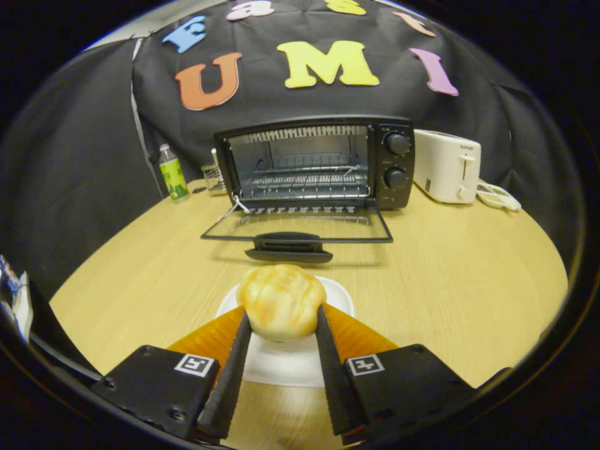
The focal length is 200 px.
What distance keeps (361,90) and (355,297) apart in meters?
0.746

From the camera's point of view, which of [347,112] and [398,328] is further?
[347,112]

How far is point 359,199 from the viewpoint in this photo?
336 millimetres

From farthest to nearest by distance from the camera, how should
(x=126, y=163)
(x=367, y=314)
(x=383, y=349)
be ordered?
(x=126, y=163) → (x=367, y=314) → (x=383, y=349)

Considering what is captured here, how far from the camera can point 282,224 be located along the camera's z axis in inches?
14.08

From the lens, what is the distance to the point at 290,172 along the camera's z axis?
516 millimetres

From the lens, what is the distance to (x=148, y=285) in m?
0.238

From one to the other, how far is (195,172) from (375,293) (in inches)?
33.35

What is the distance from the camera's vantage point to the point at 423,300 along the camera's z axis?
0.586ft

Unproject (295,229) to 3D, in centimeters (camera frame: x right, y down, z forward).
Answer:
(-0.8, 0.8, 33.8)

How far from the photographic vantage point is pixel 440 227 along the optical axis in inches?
11.50

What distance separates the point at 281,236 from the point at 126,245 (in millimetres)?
411

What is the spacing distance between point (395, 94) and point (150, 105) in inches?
40.93

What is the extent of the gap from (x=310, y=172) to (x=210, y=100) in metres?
0.557

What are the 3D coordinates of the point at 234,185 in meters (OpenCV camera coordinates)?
(-0.124, -0.088, 0.365)

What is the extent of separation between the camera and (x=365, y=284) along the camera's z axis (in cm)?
21.7

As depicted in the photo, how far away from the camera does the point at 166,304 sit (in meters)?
0.208

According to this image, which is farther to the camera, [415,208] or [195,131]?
[195,131]

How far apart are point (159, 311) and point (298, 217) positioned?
0.296 meters

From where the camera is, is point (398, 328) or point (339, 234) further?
point (339, 234)

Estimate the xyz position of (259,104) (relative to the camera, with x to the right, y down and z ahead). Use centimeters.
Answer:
(-13.7, -51.0, 59.6)

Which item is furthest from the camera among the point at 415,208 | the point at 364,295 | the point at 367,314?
the point at 415,208

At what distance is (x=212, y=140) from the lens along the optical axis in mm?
673
